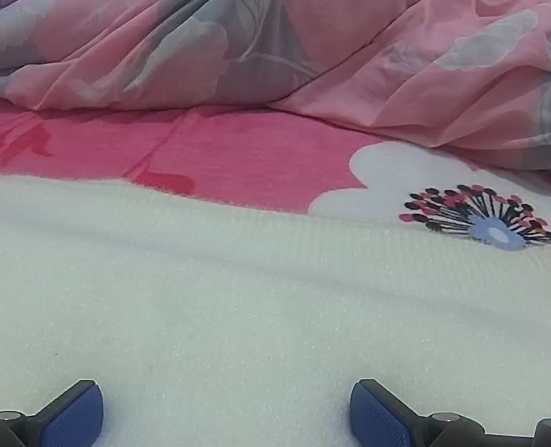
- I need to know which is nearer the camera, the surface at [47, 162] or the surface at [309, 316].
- That would be the surface at [309, 316].
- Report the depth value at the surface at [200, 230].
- It's 227 millimeters away.
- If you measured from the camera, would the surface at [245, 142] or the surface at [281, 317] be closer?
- The surface at [281, 317] is nearer the lens.
